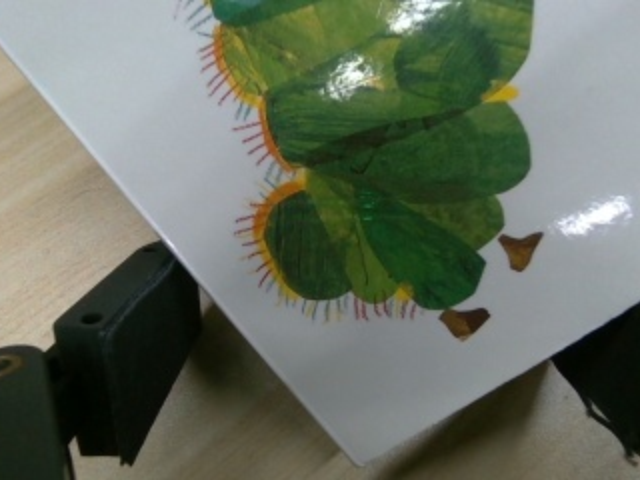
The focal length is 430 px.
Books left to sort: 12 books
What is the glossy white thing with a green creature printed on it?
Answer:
A picture book
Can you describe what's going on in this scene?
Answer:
A glossy white book with a green, caterpillar-like illustration lies at an angle on a light wood-grain surface. Black gripper parts are visible at the lower left and right edges, and bright light reflects off the cover.
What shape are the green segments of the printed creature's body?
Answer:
They are rounded ovals that overlap one another.
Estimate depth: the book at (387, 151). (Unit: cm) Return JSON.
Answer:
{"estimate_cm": 6.0}
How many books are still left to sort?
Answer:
There are 12 books left to sort.
